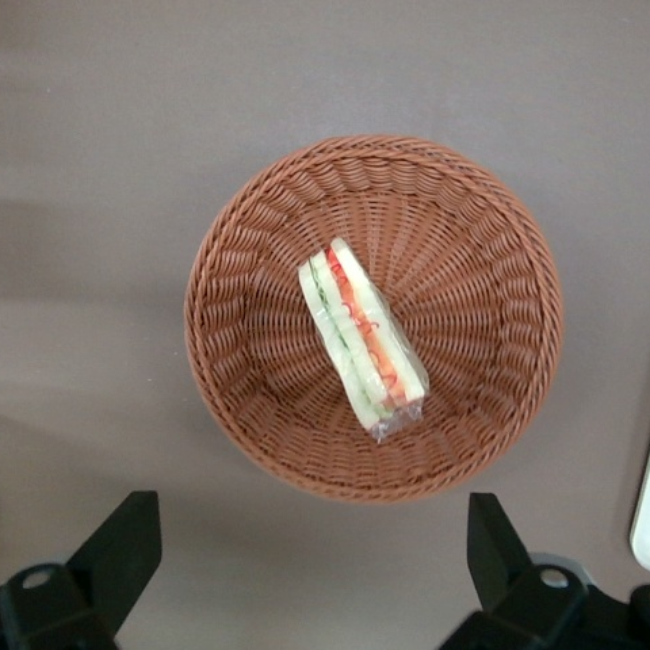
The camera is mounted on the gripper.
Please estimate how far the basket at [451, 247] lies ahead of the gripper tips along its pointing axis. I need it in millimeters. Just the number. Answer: 285
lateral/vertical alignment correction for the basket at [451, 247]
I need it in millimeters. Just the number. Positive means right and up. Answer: [91, 76]
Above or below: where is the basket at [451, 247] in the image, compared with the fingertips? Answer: above
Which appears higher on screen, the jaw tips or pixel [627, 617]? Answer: the jaw tips
